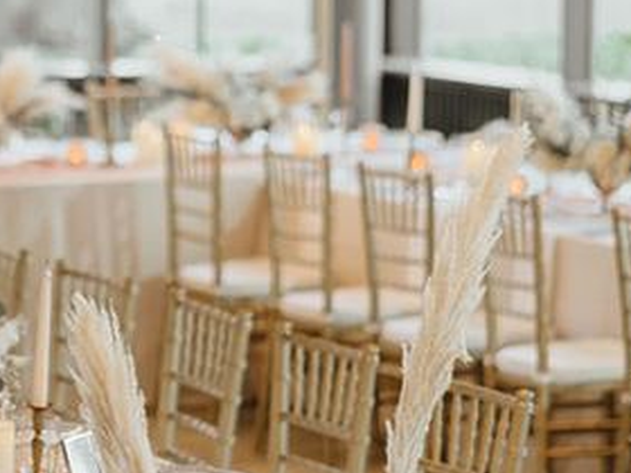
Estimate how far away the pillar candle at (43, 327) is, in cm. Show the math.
Edge pixels: (44, 265), (38, 410)
True size ≈ 24.1 cm
Apparent size = √((44 - 38)² + (410 - 265)²) = 145 px
Focal length ≈ 2780 px
Depth = focal length × true size / apparent size = 2780 × 24.1 / 145 = 462.1 cm
